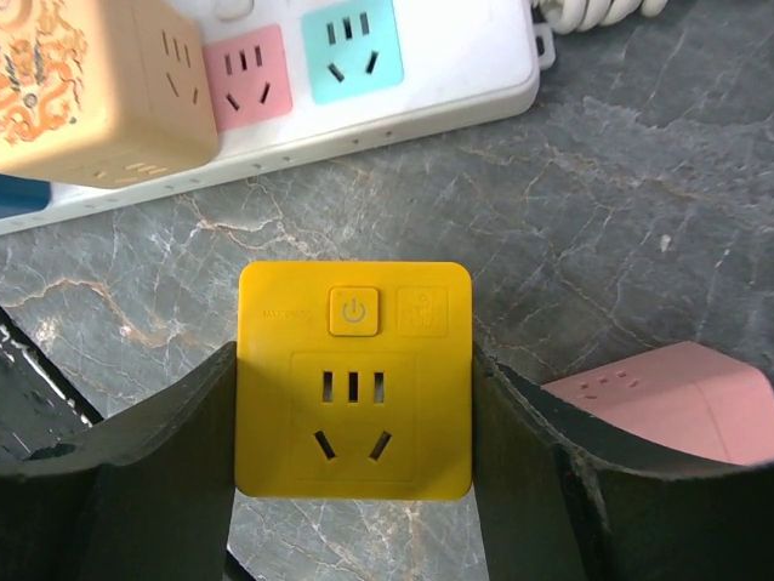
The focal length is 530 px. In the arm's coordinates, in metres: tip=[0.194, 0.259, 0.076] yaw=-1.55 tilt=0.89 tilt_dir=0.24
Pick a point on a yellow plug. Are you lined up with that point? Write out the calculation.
Yellow plug: pixel (354, 328)
Going straight down, the gripper lands at: (355, 351)
Error right in the picture ≈ 0.005 m
Error up in the picture ≈ 0.009 m
Picture right, in the arm's axes = (cos(yaw), sin(yaw)) = (cos(-1.55), sin(-1.55)) = (0.021, -1.000)
Picture up, in the arm's axes = (-sin(yaw), cos(yaw)) = (1.000, 0.021)
Move = error right × picture right + error up × picture up = 0.005 × (0.021, -1.000) + 0.009 × (1.000, 0.021) = (0.009, -0.005) m
Target = tip + move = (0.194, 0.259) + (0.009, -0.005) = (0.203, 0.254) m
Length of the move = √(0.009² + (-0.005)²) = 0.010 m
Lined up (within 0.02 m)? 0.010 < 0.02, so yes
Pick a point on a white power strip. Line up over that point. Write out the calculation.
White power strip: pixel (468, 85)
Going straight down, the gripper lands at: (355, 351)
Error right in the picture ≈ 0.029 m
Error up in the picture ≈ 0.085 m
Picture right, in the arm's axes = (cos(yaw), sin(yaw)) = (cos(-1.55), sin(-1.55)) = (0.021, -1.000)
Picture up, in the arm's axes = (-sin(yaw), cos(yaw)) = (1.000, 0.021)
Move = error right × picture right + error up × picture up = 0.029 × (0.021, -1.000) + 0.085 × (1.000, 0.021) = (0.086, -0.027) m
Target = tip + move = (0.194, 0.259) + (0.086, -0.027) = (0.280, 0.232) m
Length of the move = √(0.086² + (-0.027)²) = 0.090 m
Already lined up (within 0.02 m)? 0.090 ≥ 0.02, so no
